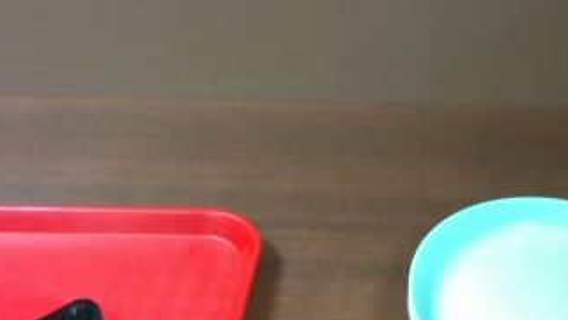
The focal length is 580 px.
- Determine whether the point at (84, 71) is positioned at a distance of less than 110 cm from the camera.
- yep
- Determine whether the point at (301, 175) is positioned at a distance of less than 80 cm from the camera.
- yep
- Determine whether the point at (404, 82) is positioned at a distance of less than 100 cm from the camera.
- yep
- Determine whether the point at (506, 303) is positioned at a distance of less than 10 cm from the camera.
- nope
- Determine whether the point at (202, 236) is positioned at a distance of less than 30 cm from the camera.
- nope
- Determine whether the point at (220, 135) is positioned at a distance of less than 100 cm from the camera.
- yep
